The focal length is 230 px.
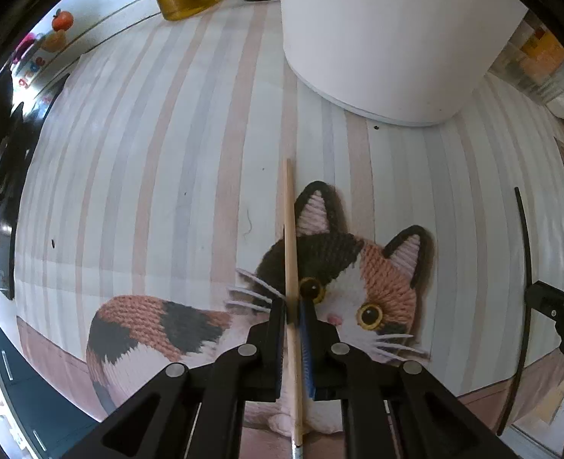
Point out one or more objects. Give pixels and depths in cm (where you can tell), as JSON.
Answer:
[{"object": "large white cylindrical container", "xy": [394, 52]}, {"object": "pale wooden chopstick", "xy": [290, 227], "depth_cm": 13.2}, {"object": "striped mat", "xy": [154, 174], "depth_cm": 14.7}, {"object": "black chopstick", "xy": [528, 263]}]

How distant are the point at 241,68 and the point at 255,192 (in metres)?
0.11

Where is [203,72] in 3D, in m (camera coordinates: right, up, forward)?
(-0.069, 0.136, 0.161)

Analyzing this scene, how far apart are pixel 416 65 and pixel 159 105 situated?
7.43 inches

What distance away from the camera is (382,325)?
11.9 cm

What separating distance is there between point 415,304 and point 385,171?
85 mm

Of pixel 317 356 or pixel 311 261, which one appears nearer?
pixel 317 356

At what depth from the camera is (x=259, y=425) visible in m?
0.11

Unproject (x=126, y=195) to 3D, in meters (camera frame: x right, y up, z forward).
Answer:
(-0.118, 0.027, 0.147)

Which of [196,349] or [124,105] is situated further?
[124,105]

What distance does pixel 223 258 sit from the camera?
133 mm

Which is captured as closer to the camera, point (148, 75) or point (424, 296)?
point (424, 296)

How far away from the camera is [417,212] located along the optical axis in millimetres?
129

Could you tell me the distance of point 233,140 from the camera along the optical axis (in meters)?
0.15

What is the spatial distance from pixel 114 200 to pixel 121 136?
61 mm

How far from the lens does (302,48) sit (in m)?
0.11

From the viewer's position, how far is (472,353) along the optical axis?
0.356 ft

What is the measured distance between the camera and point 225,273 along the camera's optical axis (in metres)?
0.13
